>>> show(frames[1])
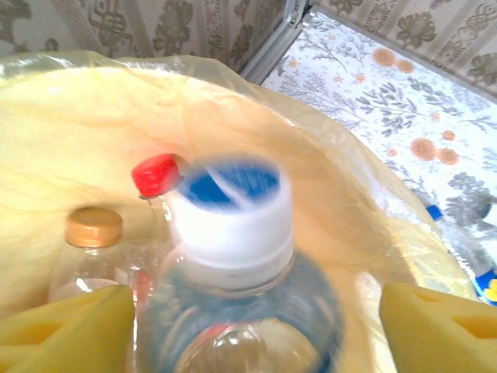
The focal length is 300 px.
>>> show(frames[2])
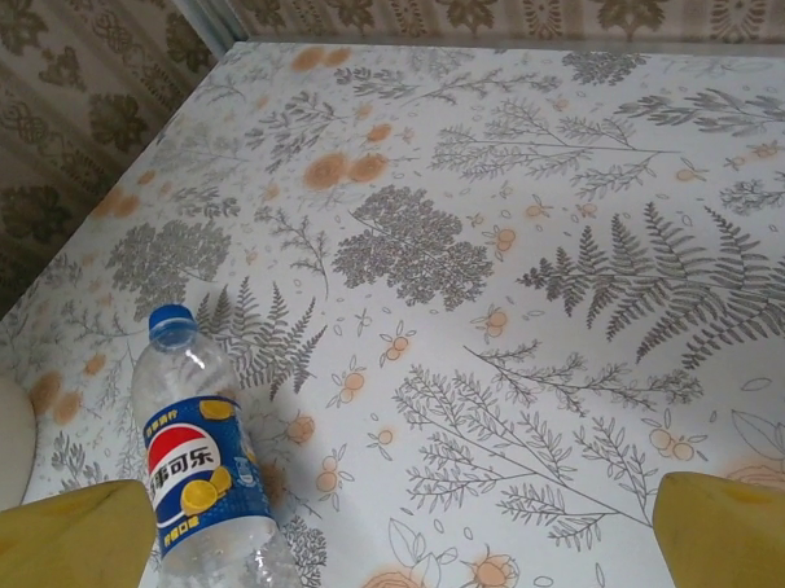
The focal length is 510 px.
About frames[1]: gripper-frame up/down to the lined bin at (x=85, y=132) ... 28 mm up.
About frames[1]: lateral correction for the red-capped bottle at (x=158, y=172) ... 61 mm left.
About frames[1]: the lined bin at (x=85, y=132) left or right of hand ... Left.
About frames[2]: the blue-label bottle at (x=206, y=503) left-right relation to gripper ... Left.
